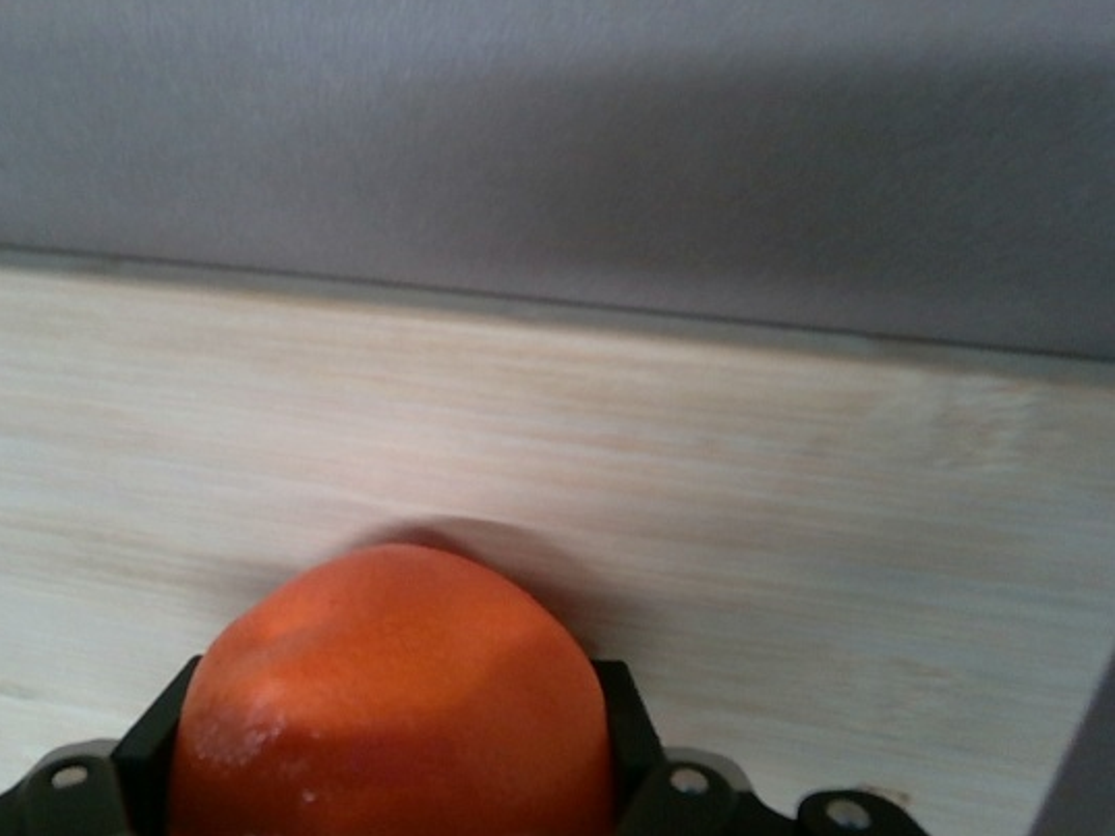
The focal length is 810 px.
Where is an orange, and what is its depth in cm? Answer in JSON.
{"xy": [394, 733], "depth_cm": 11.4}
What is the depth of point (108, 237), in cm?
15.9
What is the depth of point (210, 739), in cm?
12.1
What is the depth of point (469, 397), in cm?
14.1
